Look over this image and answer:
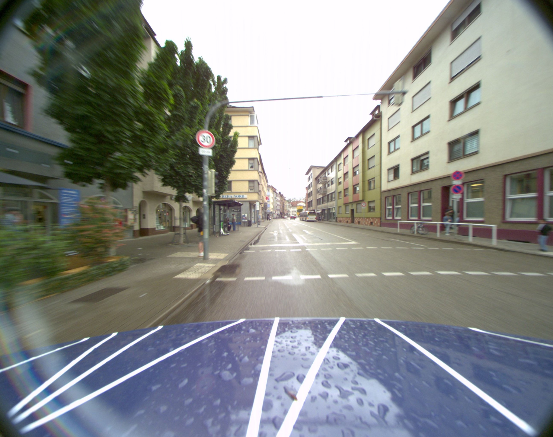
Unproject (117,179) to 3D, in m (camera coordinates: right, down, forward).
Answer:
(-4.49, -1.15, 5.45)

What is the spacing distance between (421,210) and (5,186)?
74.5 feet

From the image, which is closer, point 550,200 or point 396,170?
point 550,200

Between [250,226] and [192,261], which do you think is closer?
[192,261]

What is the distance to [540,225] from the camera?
8183 millimetres

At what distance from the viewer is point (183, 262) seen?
6855 millimetres

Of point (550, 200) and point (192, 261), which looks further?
point (550, 200)

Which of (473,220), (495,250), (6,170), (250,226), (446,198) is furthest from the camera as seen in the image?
(250,226)

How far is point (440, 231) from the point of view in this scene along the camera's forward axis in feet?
42.6

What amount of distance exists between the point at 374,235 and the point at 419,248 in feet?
19.8

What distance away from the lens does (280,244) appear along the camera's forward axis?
37.0ft

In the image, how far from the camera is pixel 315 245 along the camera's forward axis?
1092 centimetres

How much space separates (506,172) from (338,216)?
30381mm

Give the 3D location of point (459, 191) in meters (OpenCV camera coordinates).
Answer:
(10.98, -1.76, 11.70)

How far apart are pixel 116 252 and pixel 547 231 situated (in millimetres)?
15308

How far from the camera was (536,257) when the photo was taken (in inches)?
307

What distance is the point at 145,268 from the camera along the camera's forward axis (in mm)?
6019

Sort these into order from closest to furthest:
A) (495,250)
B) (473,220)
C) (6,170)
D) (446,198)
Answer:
(6,170) → (495,250) → (473,220) → (446,198)

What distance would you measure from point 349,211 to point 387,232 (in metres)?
20.0

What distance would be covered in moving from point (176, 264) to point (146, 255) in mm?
2255

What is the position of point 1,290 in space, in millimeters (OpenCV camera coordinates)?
(-4283, 1073, 3008)

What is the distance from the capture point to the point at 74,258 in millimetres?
4382

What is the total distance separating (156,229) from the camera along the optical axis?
1553cm
